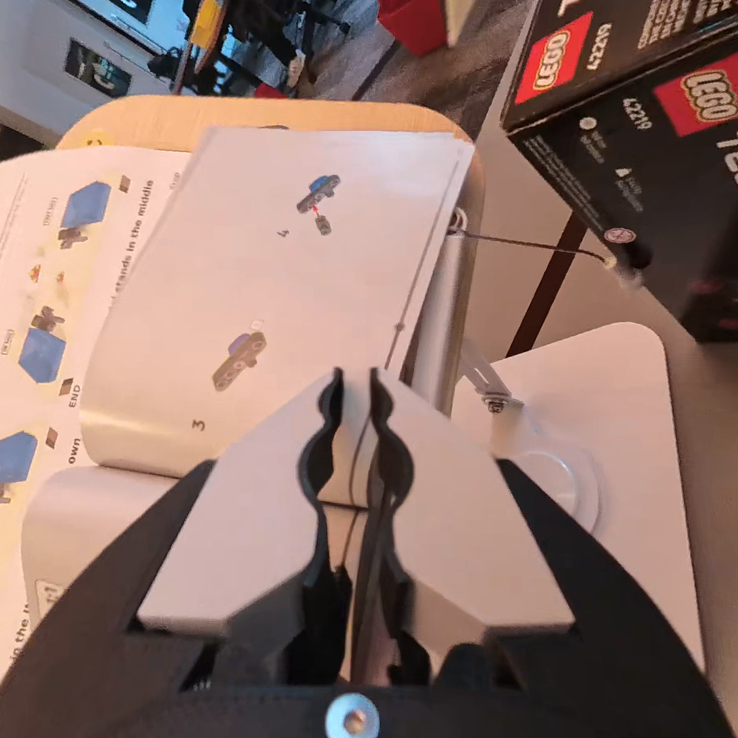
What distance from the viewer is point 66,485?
163mm

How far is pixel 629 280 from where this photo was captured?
0.201 metres

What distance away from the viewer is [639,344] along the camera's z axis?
0.287 meters

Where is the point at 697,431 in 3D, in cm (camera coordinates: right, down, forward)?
(18.4, 3.7, 24.8)

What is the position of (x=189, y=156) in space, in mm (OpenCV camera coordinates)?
(-90, -103, 230)

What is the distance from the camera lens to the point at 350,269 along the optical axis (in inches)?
7.01

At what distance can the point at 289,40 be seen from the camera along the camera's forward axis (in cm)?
351.1

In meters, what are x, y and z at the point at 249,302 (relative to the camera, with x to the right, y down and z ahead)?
(-0.049, -0.025, 0.179)

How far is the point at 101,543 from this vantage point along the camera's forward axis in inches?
6.03

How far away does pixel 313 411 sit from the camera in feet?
0.357

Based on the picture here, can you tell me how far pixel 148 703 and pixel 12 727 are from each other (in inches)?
0.61

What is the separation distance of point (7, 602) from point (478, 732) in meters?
0.229

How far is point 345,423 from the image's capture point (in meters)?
0.149

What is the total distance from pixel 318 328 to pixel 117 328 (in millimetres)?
91

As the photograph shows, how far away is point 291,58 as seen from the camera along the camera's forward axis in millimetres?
3667
